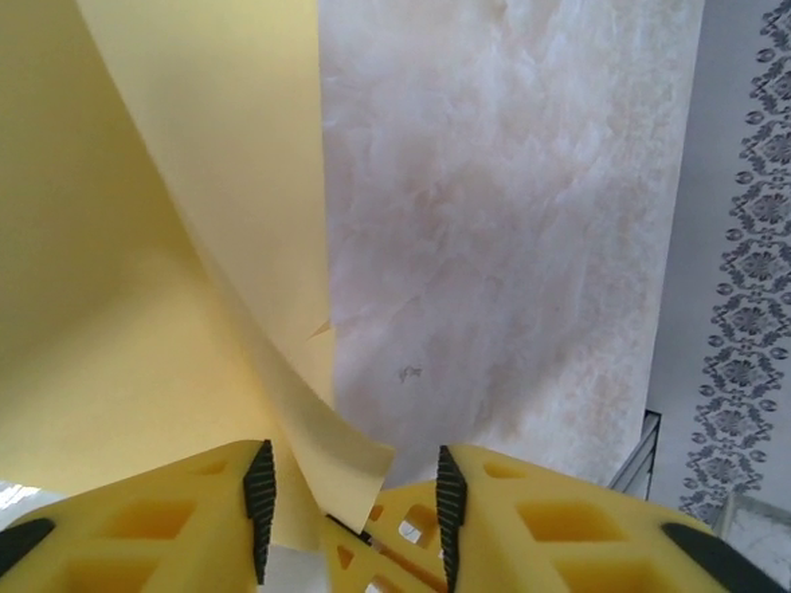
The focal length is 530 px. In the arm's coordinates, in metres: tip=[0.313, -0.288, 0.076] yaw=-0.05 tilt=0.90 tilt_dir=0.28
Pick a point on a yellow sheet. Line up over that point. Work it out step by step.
Yellow sheet: at (97, 361)
Where the gripper would land: (173, 381)
Offset right in the image ≈ -0.018 m
Offset up in the image ≈ 0.010 m
Image right, in the arm's axes = (cos(yaw), sin(yaw)) = (cos(-0.05), sin(-0.05)) = (0.999, -0.050)
Image up, in the arm's axes = (-sin(yaw), cos(yaw)) = (0.050, 0.999)
Move = offset right × image right + offset up × image up = -0.018 × (0.999, -0.050) + 0.010 × (0.050, 0.999) = (-0.017, 0.011) m
Target = tip + move = (0.313, -0.288) + (-0.017, 0.011) = (0.296, -0.277) m
Distance to move = √((-0.017)² + 0.011²) = 0.02025 m
Lined up already (within 0.02 m)? 0.02025 ≥ 0.02, so no
